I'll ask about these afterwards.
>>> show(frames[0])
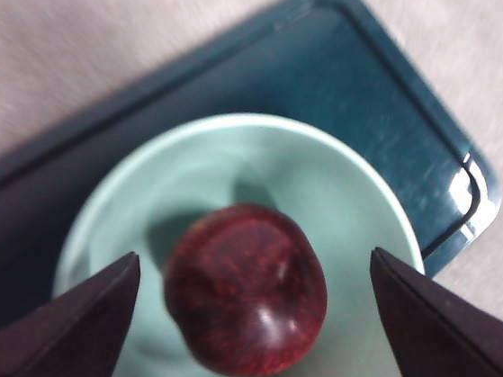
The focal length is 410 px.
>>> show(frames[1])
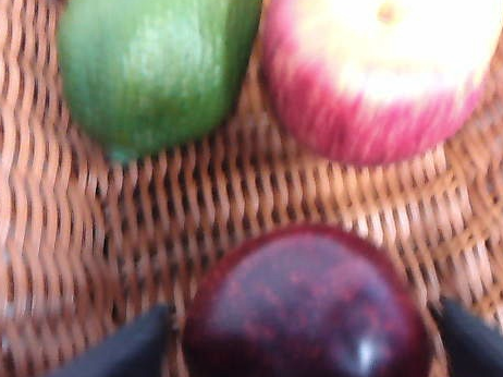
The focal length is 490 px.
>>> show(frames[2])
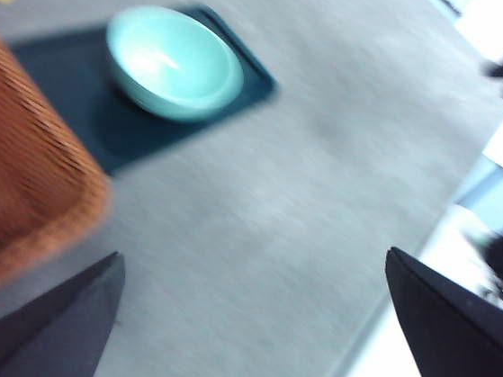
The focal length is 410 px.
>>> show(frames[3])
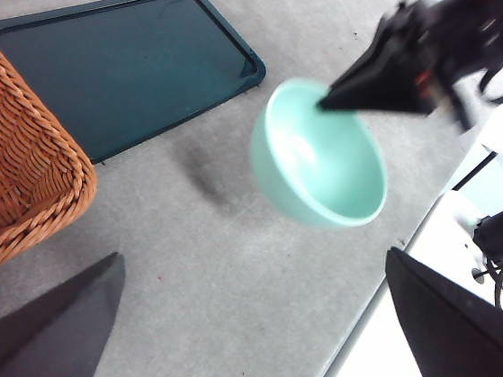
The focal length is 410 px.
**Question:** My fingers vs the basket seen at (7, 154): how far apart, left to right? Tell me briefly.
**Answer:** 18.1cm left, roughly.

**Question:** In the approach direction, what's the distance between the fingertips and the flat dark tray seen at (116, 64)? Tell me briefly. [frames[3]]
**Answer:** The flat dark tray seen at (116, 64): 31.5cm.

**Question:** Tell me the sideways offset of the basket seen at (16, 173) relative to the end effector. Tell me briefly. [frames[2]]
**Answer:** 18.0cm left or so.

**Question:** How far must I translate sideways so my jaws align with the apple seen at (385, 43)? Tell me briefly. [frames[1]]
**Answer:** Around 1.9cm right.

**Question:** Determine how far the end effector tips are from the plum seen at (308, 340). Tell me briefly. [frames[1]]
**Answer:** Approximately 2.0cm.

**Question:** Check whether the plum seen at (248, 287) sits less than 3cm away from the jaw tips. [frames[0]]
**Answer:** yes

